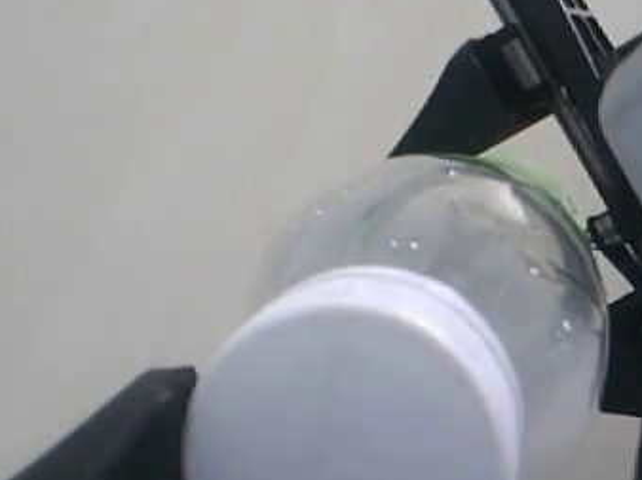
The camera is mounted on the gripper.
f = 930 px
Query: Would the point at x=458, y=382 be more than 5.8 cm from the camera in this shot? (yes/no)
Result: yes
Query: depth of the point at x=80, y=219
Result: ~36.0 cm
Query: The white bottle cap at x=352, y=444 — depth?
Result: ~10.7 cm
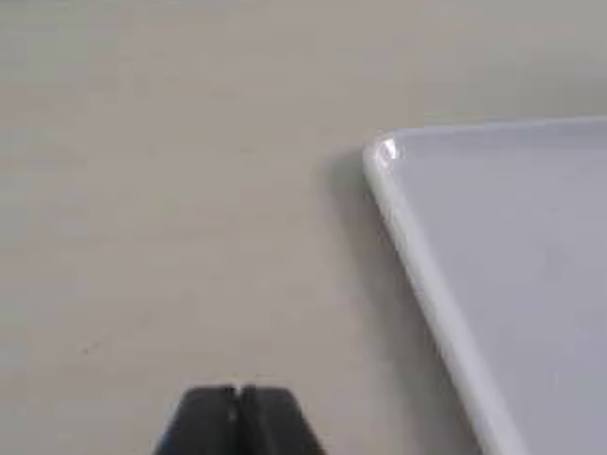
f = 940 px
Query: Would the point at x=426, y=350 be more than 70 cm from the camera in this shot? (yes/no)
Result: no
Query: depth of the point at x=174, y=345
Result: ~35.9 cm
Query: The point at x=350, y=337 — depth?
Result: ~36.1 cm
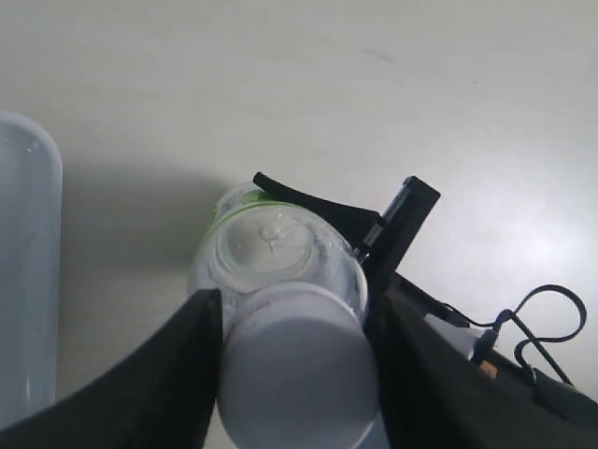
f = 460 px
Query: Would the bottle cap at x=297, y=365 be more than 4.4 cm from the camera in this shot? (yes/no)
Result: yes
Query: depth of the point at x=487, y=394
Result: ~7.1 cm
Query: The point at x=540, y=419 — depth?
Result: ~6.6 cm
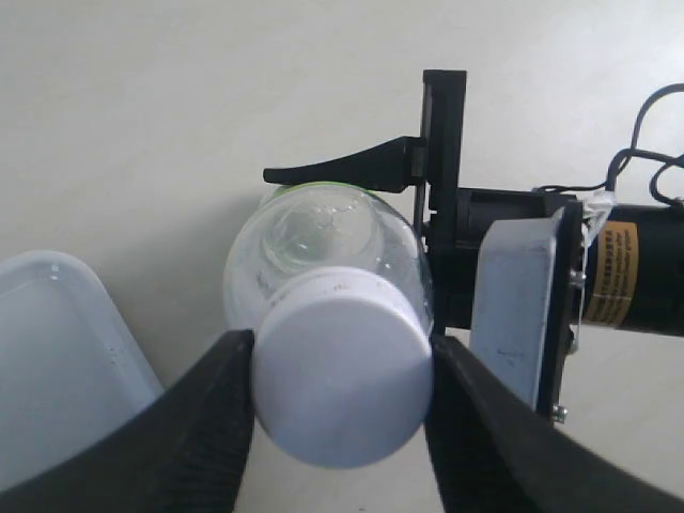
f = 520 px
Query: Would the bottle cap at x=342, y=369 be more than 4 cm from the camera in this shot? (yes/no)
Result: yes
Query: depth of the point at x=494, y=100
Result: ~37.5 cm
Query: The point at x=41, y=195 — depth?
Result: ~29.3 cm
